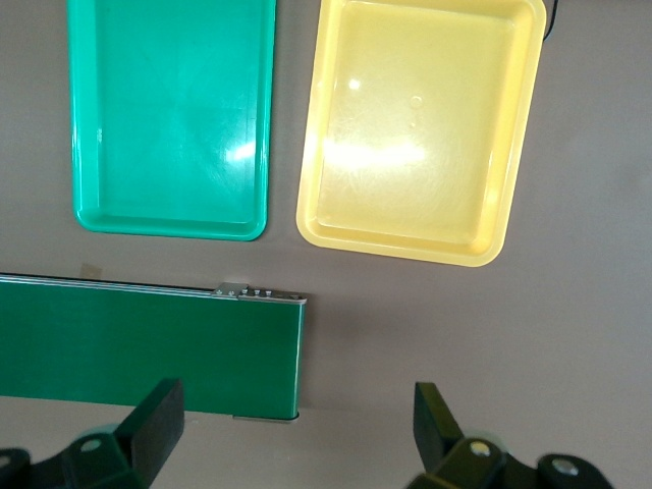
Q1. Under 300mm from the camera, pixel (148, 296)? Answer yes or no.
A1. No

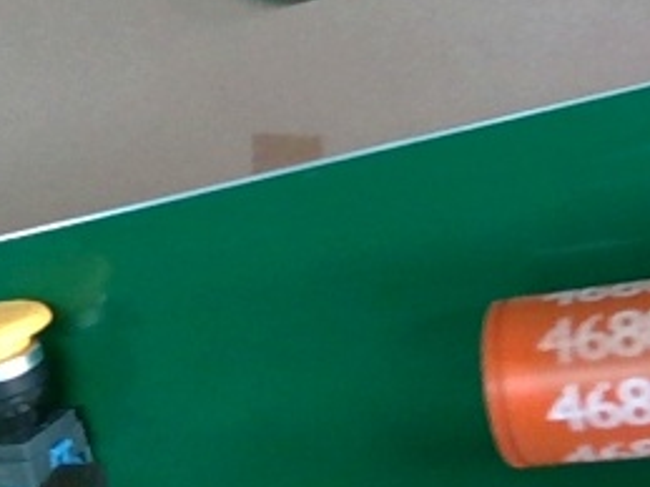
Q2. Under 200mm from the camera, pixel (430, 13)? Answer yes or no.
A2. No

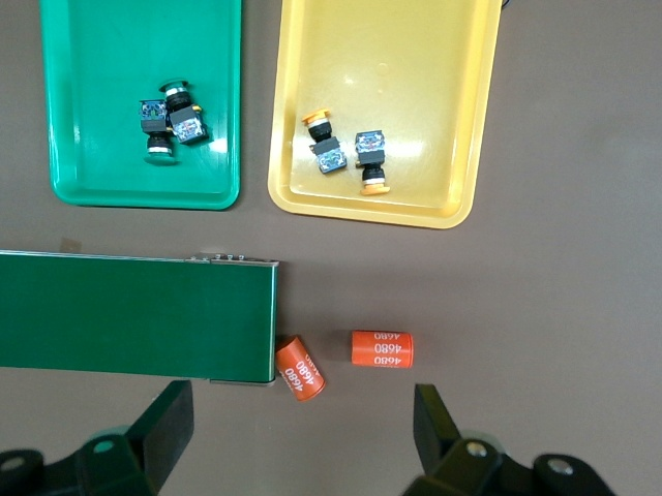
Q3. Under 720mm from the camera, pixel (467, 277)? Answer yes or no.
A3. Yes

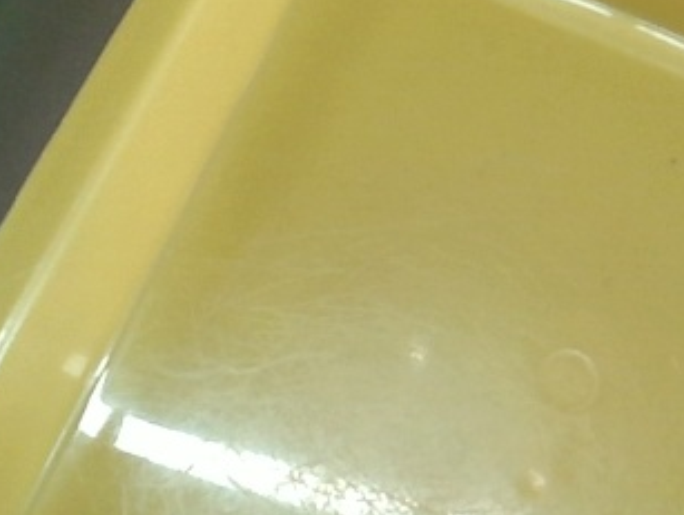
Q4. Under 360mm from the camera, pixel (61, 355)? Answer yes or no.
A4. Yes

